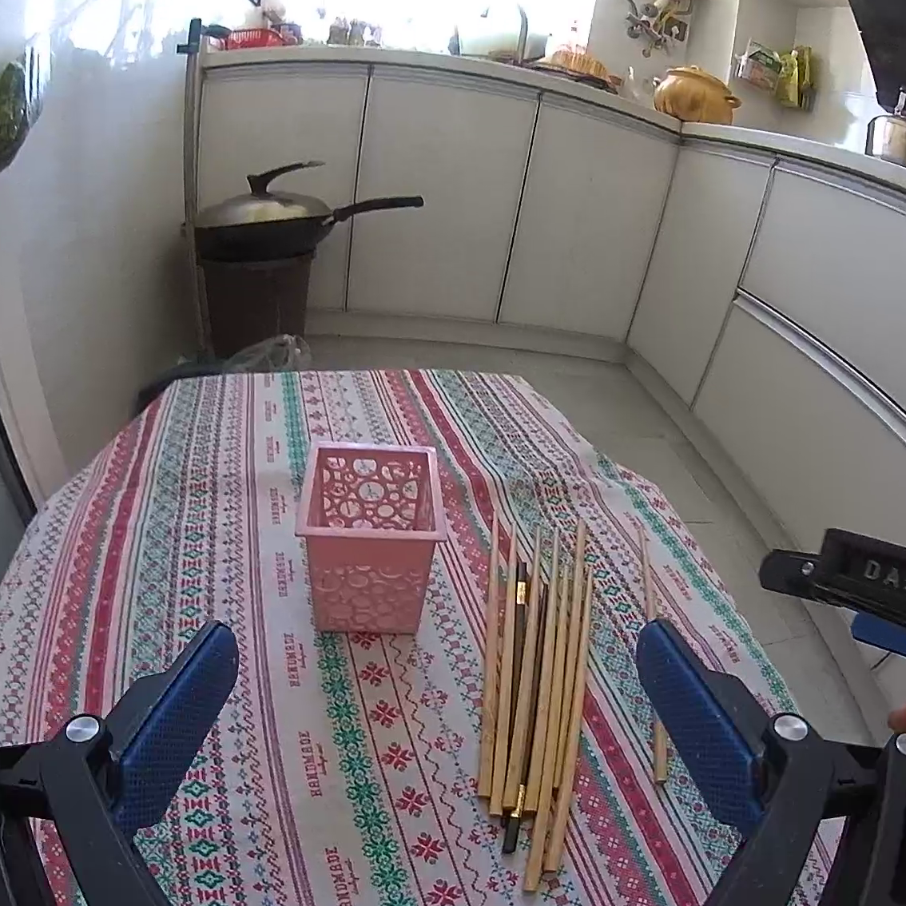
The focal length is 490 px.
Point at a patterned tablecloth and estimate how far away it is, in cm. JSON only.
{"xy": [248, 774], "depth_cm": 22.3}
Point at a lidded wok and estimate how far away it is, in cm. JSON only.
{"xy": [272, 215], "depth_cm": 76.7}
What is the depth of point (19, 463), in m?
0.332
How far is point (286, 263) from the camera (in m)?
0.858
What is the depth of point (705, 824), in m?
0.218
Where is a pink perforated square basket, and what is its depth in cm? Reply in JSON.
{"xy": [370, 558], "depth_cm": 25.8}
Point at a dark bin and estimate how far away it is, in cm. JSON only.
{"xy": [256, 295], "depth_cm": 88.0}
